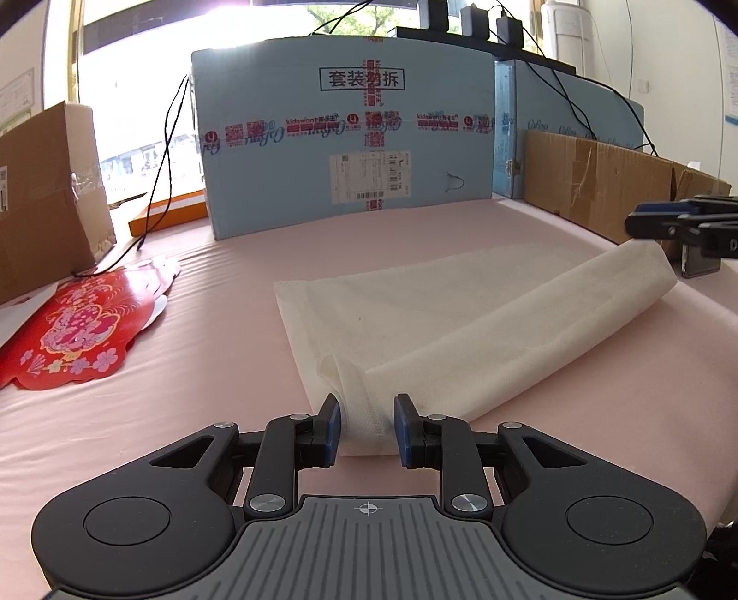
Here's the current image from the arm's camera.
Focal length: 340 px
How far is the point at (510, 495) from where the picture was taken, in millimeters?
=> Somewhere near 73 millimeters.
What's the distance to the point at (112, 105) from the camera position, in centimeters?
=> About 145.8 centimeters from the camera.
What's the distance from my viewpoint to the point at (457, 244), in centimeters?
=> Somewhere near 38.3 centimeters.
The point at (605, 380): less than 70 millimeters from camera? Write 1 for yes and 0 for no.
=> 0
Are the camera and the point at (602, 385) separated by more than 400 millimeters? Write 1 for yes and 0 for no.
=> 0
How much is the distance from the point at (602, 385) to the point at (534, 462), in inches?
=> Close to 6.0 inches.
